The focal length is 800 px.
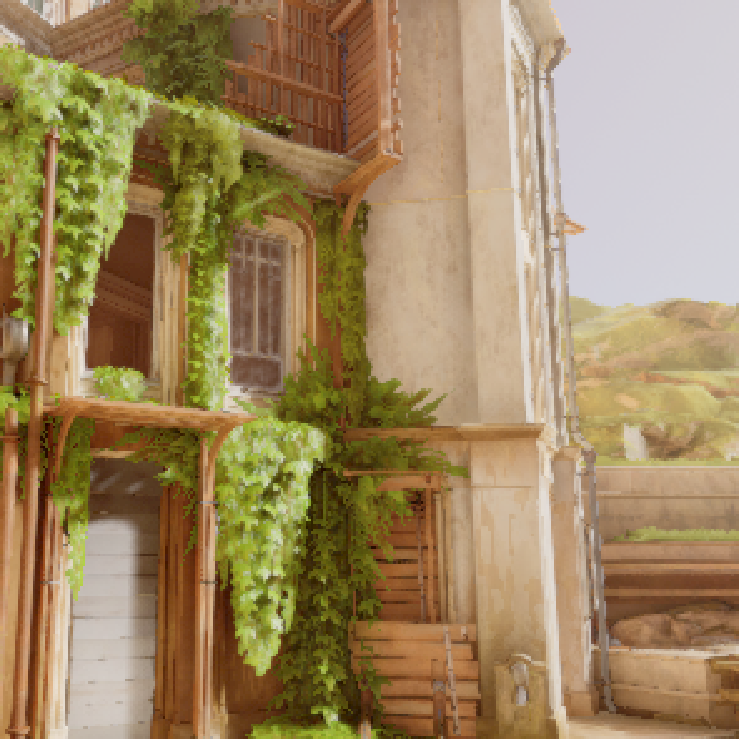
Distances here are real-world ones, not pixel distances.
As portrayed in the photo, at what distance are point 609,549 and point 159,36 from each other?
13052mm

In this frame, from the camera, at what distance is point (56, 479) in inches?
381

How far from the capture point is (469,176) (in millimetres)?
13546

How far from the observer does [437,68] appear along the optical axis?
46.7 ft

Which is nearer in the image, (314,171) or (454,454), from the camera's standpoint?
(454,454)

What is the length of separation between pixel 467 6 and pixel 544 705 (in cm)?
1121

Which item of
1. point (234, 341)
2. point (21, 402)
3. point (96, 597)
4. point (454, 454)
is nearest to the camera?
point (21, 402)

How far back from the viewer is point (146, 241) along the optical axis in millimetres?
14706

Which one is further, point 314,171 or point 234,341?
point 234,341

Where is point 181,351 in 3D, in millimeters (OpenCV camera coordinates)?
(-2783, -250, 11445)

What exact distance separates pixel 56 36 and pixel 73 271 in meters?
7.67

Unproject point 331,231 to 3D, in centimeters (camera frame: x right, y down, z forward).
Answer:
(-70, -225, 1337)

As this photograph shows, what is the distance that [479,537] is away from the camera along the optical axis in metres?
12.0

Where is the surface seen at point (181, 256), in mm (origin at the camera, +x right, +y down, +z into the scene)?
(-2857, -1676, 11807)

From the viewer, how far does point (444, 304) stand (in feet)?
43.4

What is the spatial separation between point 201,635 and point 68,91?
24.7 feet

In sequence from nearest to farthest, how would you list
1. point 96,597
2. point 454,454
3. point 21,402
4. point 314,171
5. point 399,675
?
point 21,402 < point 96,597 < point 399,675 < point 454,454 < point 314,171

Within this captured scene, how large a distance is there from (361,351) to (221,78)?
558 cm

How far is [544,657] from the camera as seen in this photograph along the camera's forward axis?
1158 cm

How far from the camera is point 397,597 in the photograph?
12.2 metres

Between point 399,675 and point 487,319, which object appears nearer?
point 399,675

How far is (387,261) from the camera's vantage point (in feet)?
44.1

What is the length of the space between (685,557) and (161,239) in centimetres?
1175
